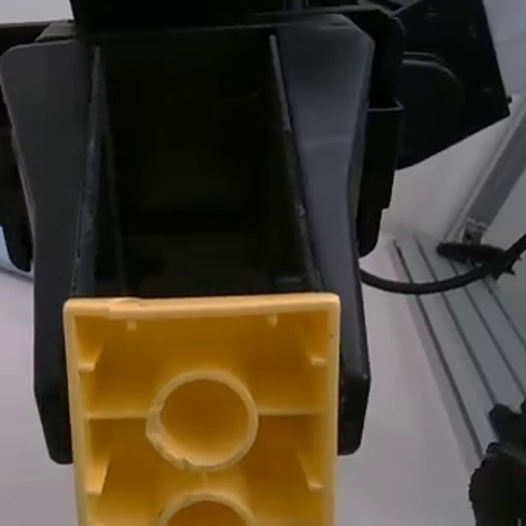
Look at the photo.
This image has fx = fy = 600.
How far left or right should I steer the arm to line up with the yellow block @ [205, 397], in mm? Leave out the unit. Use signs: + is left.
-3
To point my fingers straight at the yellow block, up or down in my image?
up
